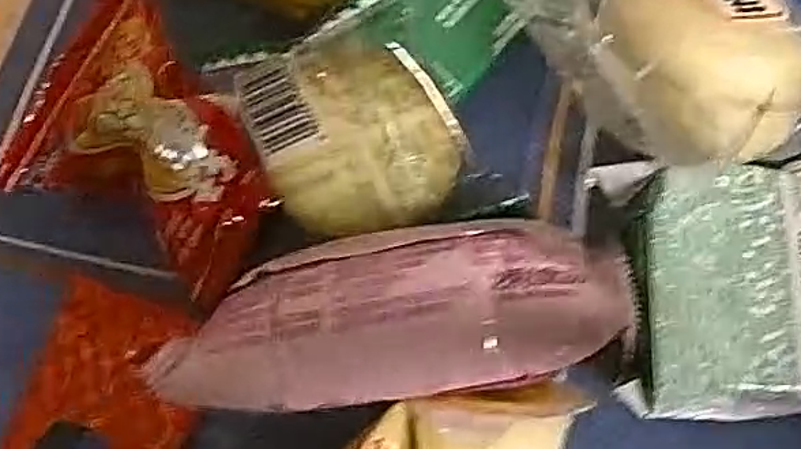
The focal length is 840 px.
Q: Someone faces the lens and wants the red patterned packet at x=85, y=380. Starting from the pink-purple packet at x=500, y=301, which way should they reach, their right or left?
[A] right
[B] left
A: A
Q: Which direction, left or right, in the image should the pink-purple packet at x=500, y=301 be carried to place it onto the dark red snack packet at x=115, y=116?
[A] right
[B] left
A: B
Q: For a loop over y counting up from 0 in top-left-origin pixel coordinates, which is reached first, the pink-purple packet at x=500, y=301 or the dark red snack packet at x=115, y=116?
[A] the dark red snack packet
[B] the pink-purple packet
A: A
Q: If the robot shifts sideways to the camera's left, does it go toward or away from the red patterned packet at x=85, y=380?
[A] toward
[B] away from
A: A
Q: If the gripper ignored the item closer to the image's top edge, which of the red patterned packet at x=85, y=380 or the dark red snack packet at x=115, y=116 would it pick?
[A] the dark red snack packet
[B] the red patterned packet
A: B
